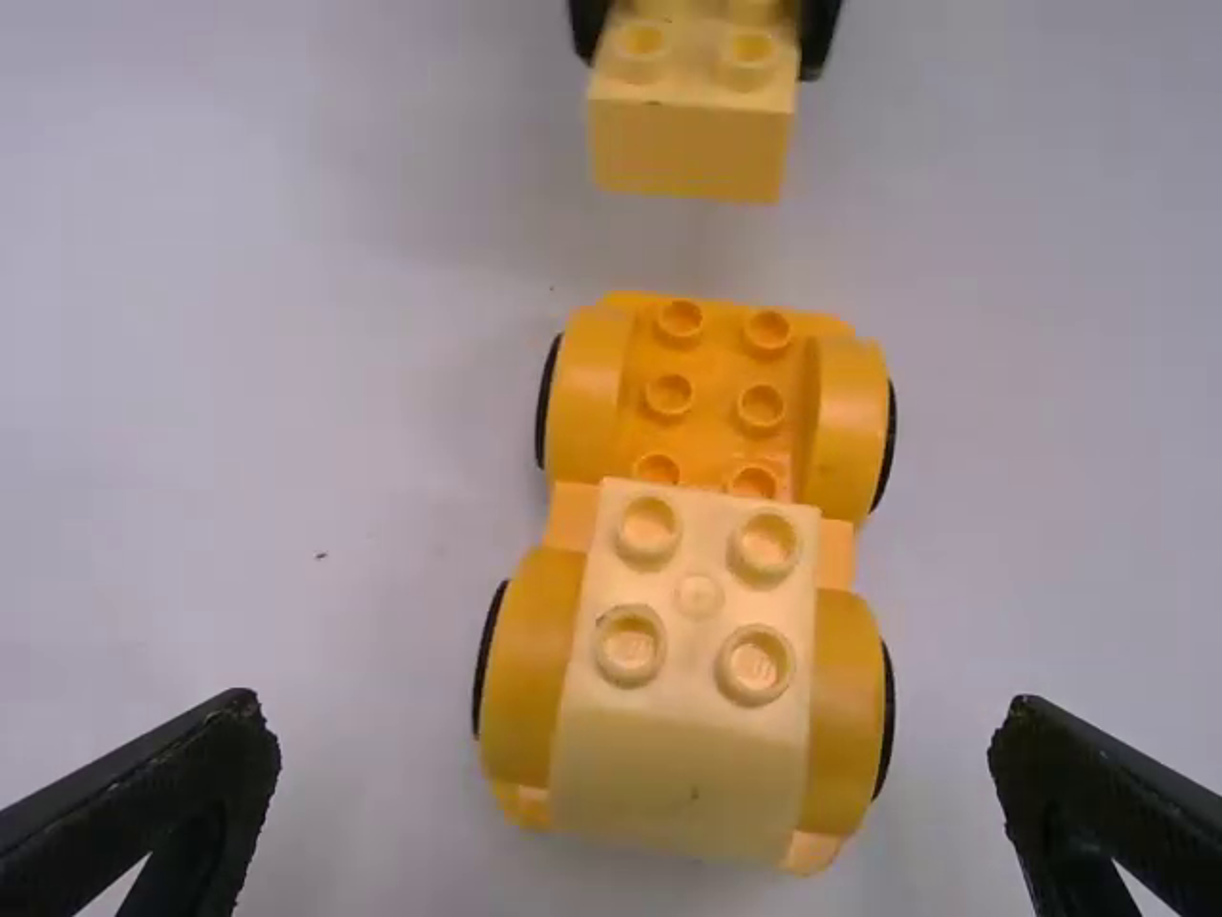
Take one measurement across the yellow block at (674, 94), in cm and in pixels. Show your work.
Physical size: about 3.1 cm
Edges: (588, 87), (794, 104)
Size in the image = sqrt((794 - 588)^2 + (104 - 87)^2) = 207 px
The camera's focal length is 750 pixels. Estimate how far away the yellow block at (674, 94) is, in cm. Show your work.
Depth = focal length * physical size / size in the image = 750 * 3.1 / 207 = 11.2 cm
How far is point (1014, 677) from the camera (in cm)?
13.3
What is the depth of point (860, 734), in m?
0.097
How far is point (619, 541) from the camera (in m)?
0.100
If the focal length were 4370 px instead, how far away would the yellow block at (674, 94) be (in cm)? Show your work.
Depth = focal length * physical size / size in the image = 4370 * 3.1 / 207 = 65.4 cm
